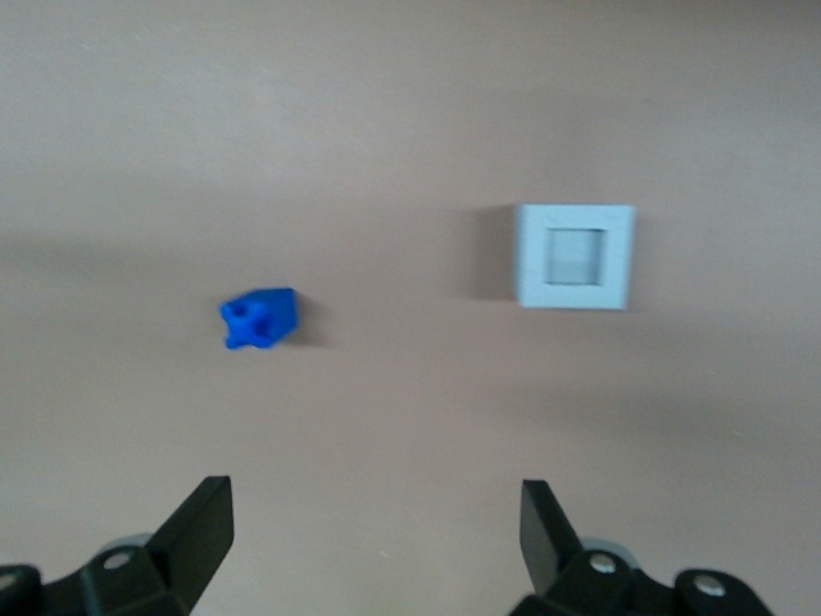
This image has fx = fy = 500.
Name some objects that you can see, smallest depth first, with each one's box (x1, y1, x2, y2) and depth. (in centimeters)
1. blue plastic block: [514, 204, 635, 309]; 43.9 cm
2. blue plastic block: [221, 287, 298, 350]; 46.8 cm

